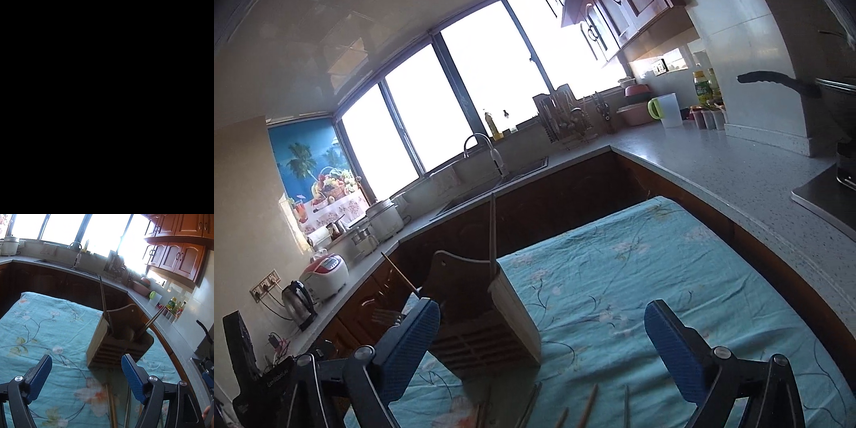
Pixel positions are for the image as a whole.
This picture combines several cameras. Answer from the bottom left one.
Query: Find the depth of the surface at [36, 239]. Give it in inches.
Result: 49.8 in.
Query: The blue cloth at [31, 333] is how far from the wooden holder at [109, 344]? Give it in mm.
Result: I'd say 228 mm.
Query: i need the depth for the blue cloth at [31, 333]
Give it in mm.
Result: 285 mm or so.
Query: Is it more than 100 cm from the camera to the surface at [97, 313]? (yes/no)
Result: no
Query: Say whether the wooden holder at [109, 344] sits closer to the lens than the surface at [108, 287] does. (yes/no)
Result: yes
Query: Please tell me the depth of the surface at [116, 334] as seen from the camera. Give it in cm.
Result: The depth is 29.3 cm.
